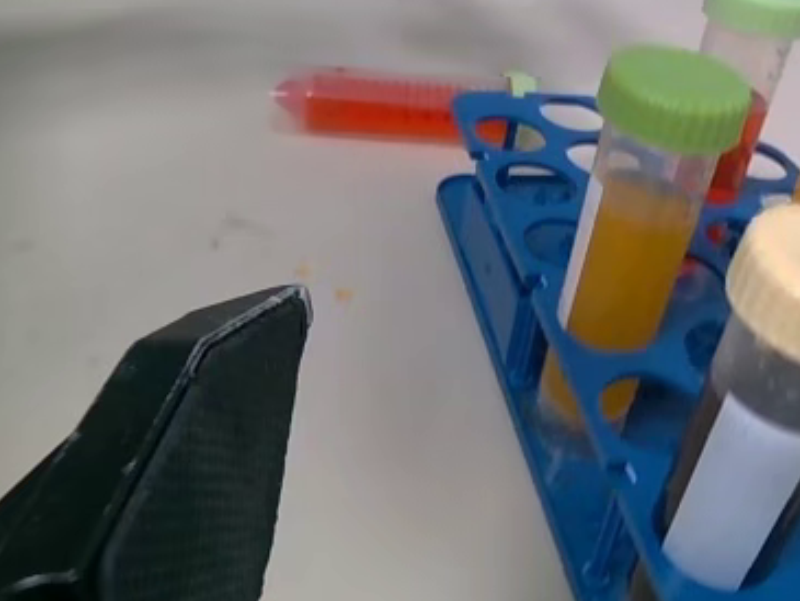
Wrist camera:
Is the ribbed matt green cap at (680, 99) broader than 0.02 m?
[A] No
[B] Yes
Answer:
[B]
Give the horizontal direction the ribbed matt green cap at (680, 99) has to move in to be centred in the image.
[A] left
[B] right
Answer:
[A]
